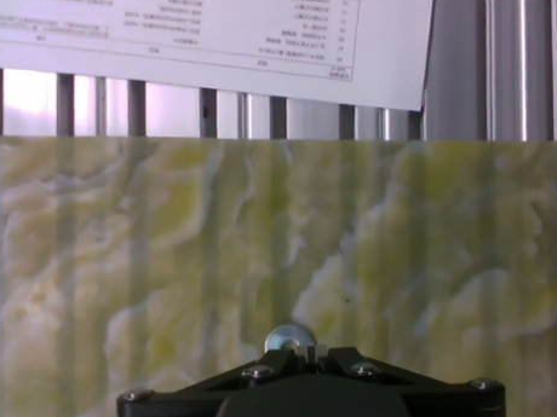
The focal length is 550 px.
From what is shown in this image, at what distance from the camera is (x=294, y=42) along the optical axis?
0.313 m

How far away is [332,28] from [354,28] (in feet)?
0.041

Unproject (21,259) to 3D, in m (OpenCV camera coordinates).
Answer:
(-0.143, 0.028, 0.320)

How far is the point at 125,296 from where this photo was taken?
0.317 meters

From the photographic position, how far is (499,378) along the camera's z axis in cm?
30.6

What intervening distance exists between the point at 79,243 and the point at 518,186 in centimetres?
25.2

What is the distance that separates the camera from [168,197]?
1.037 feet

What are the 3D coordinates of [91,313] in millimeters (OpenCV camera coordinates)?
(-104, 59, 318)

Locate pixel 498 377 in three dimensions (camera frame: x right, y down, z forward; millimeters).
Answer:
(126, 97, 306)

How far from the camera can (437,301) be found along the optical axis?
30.8 centimetres

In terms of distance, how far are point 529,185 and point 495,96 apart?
5.5cm

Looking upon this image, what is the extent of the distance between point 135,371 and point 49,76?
0.173 m

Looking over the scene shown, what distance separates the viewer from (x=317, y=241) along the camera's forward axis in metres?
0.312

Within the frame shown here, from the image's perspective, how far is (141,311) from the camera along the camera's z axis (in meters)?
0.316

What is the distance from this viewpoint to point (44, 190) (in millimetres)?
320

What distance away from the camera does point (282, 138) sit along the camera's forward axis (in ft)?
1.031

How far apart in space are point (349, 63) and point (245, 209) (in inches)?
4.05

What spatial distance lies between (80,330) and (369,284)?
165 millimetres
